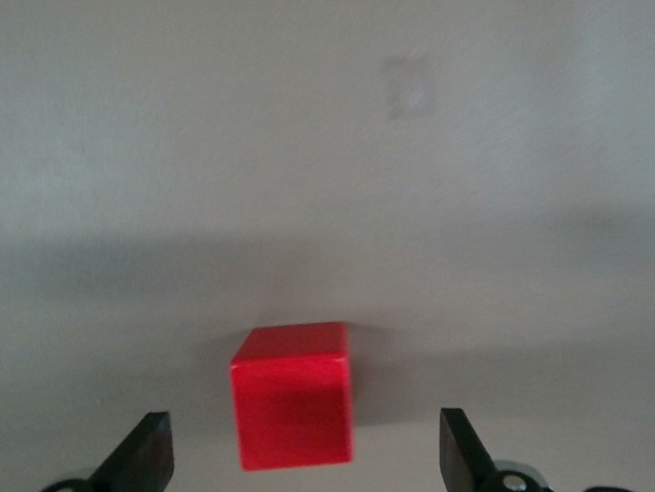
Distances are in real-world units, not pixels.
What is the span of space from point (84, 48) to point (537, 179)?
0.751ft

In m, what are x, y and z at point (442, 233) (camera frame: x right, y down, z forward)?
(0.058, -0.006, 0.225)

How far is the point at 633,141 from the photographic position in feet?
0.72

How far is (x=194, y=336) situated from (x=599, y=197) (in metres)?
0.22

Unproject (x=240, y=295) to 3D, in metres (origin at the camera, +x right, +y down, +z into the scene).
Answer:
(-0.044, 0.025, 0.230)

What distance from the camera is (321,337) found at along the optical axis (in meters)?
0.21

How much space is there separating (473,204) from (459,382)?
0.09 metres

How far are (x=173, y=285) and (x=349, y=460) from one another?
0.390 feet

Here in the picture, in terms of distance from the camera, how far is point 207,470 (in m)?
0.24

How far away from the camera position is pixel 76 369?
235 millimetres

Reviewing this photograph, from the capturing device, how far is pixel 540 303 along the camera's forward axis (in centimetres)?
22.7

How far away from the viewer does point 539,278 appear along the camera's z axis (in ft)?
0.74

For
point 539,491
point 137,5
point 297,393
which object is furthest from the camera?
point 137,5

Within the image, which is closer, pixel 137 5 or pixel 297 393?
pixel 297 393

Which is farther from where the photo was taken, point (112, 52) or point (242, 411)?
point (112, 52)

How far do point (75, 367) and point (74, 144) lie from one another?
0.11 meters

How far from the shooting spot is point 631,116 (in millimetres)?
217

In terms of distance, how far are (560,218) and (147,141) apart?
0.681 ft

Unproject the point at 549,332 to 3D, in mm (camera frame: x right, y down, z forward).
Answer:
(114, 44, 229)

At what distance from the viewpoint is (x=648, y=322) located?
8.96 inches

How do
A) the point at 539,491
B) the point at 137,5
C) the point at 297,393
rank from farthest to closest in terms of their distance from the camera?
the point at 137,5 → the point at 297,393 → the point at 539,491

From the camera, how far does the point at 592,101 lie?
217 millimetres
